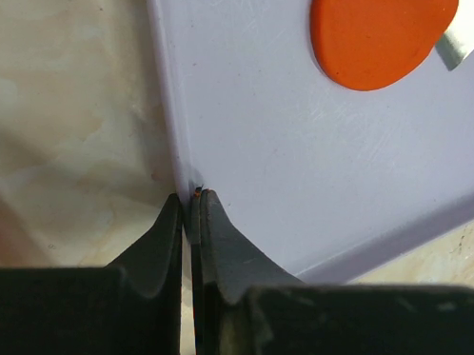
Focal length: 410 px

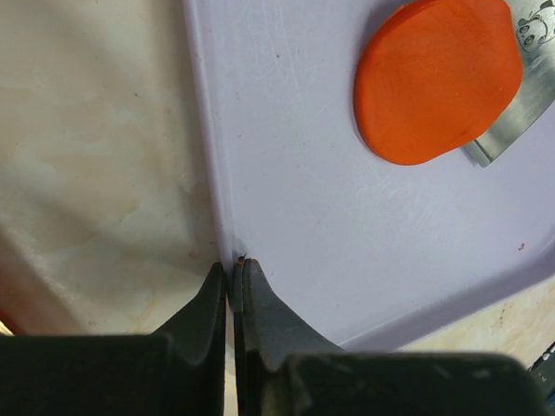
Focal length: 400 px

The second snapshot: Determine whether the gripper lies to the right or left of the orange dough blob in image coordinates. left
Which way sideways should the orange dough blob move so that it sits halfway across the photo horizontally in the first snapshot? left
